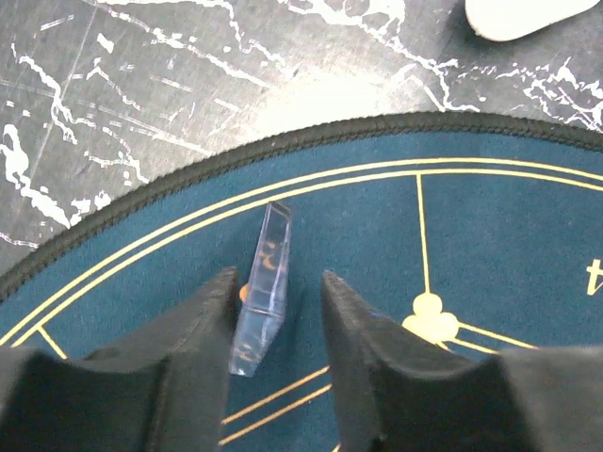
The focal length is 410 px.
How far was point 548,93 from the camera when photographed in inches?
7.38

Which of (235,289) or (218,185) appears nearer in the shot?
(235,289)

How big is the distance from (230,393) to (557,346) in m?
0.140

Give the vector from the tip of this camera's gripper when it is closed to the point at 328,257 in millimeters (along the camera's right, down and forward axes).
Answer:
(20, -6, 22)

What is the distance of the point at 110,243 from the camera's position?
16.3cm

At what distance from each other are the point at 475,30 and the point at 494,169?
0.195 feet

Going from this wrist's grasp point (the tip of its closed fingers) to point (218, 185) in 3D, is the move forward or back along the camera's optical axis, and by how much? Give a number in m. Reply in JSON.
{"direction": "forward", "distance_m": 0.019}

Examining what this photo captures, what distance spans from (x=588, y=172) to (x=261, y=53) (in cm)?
15.3

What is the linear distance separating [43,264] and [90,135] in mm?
57

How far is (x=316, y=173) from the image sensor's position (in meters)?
0.172

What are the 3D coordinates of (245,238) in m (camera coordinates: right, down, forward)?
(-0.023, 0.005, 0.168)

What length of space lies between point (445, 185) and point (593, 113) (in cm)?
7.9

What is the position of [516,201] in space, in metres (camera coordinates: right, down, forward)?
(0.093, -0.011, 0.179)

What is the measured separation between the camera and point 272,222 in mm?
167

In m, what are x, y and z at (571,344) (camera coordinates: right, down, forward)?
(0.116, 0.051, 0.178)

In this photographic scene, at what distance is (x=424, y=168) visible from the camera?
0.176m

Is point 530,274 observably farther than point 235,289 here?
Yes

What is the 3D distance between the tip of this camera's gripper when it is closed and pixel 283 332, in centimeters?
3.1

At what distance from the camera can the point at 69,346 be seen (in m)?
0.159

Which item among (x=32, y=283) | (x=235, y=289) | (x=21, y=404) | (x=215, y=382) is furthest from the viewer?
(x=32, y=283)

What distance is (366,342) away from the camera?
0.081 meters

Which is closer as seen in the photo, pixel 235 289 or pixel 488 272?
pixel 235 289

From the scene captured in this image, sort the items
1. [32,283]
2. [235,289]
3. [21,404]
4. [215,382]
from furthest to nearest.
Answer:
[32,283] → [235,289] → [215,382] → [21,404]

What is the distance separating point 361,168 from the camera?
17.4 centimetres

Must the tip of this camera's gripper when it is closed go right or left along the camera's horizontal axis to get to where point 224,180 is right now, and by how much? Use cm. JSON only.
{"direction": "left", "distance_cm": 2.3}

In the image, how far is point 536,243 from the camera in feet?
0.588
